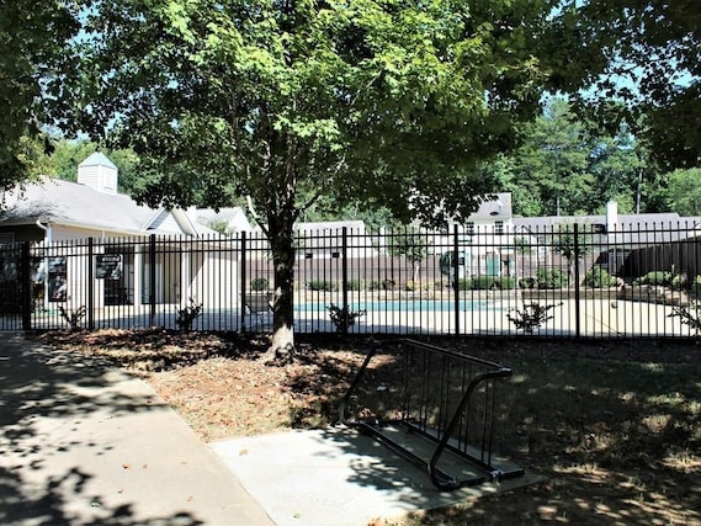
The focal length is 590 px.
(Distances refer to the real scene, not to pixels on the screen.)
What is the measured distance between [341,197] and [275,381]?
3.32 m

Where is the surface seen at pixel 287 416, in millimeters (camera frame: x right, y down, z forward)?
(-654, 1600, 6167)

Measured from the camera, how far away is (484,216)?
174 feet

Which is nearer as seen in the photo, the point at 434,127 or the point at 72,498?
the point at 72,498

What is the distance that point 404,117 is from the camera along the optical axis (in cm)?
576

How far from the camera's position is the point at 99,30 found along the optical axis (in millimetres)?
7660

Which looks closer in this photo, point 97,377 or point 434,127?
point 434,127

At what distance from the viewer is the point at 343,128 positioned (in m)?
6.30

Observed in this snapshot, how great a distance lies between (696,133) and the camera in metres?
5.45

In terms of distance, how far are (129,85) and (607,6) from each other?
538 centimetres

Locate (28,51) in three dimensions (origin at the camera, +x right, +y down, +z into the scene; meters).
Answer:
(-2.98, -1.96, 5.44)

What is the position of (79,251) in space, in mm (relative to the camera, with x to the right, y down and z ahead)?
(-8797, -361, 19108)

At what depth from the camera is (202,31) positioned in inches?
251

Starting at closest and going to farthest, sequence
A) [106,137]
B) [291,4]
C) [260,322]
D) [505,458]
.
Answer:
[505,458]
[291,4]
[106,137]
[260,322]

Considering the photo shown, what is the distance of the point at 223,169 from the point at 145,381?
2.98 m

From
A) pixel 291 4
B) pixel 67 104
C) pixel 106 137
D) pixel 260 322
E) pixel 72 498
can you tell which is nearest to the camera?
pixel 72 498

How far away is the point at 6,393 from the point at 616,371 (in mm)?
7724

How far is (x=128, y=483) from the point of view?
435 centimetres

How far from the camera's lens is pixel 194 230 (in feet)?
85.6

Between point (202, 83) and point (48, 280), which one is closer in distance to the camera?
point (202, 83)

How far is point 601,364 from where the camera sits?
860 centimetres

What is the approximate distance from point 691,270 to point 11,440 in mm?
28303

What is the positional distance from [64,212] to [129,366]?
477 inches
